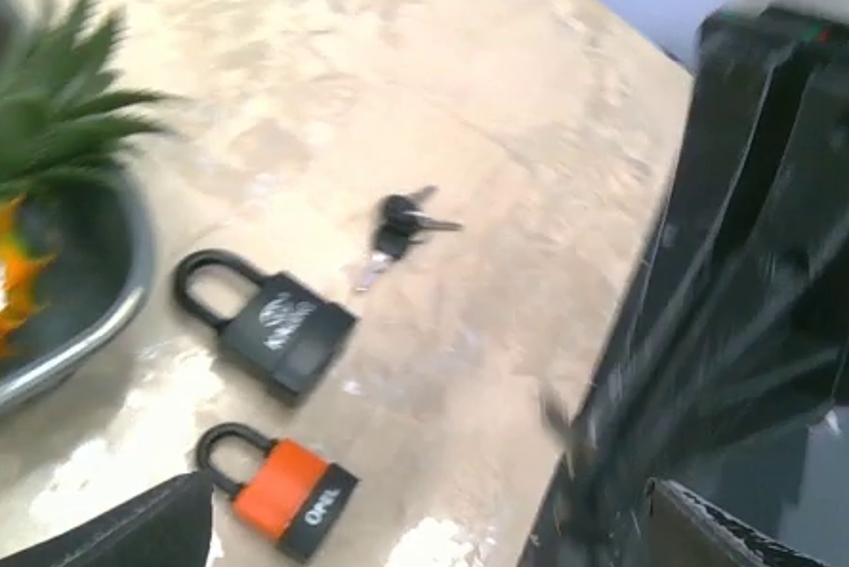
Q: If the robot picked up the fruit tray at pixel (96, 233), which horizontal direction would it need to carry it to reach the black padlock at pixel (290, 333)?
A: right
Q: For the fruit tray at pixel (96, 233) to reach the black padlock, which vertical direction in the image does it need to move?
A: down
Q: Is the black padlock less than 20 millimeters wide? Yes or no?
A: no
